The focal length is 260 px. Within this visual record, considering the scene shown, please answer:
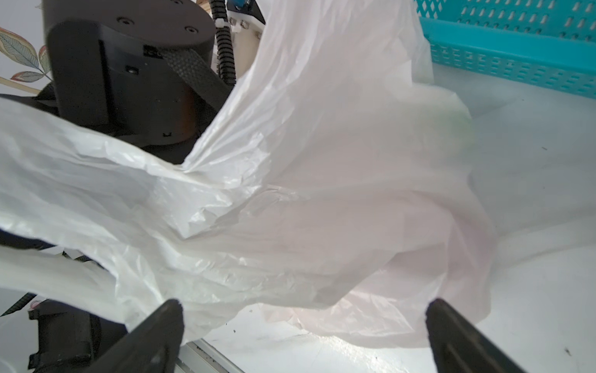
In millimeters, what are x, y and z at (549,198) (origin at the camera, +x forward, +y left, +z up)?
(219, -215, -9)

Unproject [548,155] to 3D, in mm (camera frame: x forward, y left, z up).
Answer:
(223, -220, 26)

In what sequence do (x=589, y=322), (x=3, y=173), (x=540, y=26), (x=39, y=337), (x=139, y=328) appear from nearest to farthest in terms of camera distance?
1. (x=139, y=328)
2. (x=3, y=173)
3. (x=589, y=322)
4. (x=540, y=26)
5. (x=39, y=337)

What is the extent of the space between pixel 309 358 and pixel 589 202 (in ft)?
0.96

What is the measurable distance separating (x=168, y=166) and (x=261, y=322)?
11.06 inches

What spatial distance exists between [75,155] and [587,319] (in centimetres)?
34.3

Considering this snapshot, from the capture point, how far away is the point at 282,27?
0.312 ft

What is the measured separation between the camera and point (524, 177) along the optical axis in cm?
22.9

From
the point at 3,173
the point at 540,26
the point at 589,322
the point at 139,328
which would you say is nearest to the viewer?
the point at 139,328

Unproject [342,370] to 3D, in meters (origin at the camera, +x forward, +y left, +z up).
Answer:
(0.280, -0.046, -0.177)

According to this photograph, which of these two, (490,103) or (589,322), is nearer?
(589,322)

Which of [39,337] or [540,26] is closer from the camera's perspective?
[540,26]

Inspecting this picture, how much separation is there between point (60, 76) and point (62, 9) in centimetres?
2.4

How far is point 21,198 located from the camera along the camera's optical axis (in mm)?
107

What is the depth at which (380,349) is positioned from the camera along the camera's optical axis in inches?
10.25

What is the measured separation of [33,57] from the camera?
19.12 inches

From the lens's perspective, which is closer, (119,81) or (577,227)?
(119,81)

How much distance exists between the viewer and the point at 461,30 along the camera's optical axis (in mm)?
176

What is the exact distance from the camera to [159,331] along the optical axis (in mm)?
84

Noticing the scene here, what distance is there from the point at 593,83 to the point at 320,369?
341 mm

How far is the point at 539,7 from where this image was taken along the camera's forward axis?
23.9cm

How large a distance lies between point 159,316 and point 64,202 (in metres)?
0.07

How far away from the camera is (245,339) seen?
1.120 feet
